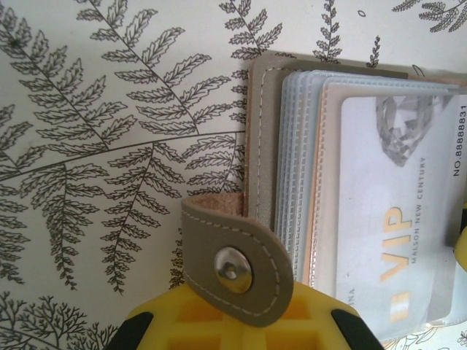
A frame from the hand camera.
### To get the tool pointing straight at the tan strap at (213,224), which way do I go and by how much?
0.3 inches to the left; 1.3 inches up.

